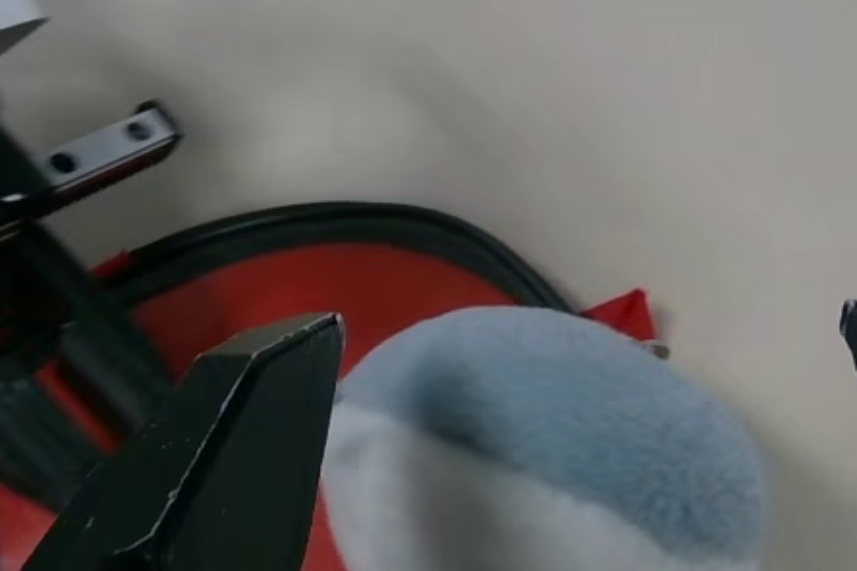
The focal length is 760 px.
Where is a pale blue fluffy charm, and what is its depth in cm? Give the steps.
Position in the image: (545, 498)
Edge pixels: (327, 504), (767, 504)
Span in the image = 767 − 327 = 440 px
True span ≈ 6.9 cm
Depth = focal length × true span ÷ span in the image = 760 × 6.9 ÷ 440 = 11.9 cm
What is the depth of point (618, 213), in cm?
24.8
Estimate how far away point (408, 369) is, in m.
0.114
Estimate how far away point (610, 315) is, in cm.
22.3
